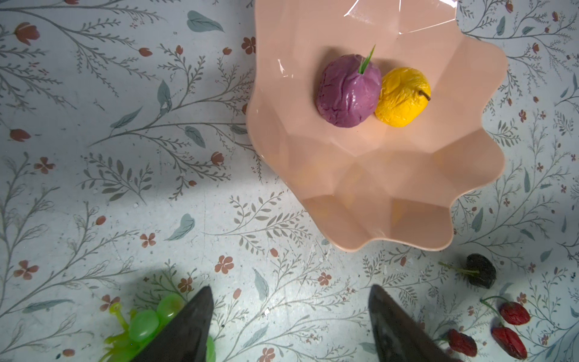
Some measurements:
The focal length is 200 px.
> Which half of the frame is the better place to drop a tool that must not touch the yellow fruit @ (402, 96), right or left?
left
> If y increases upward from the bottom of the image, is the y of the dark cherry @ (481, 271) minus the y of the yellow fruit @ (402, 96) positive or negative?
negative
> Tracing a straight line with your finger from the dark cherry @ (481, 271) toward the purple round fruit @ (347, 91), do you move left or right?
left
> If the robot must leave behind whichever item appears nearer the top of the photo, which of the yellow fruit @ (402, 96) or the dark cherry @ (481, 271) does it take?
the dark cherry
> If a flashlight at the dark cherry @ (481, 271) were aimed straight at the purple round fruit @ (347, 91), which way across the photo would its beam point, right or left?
left
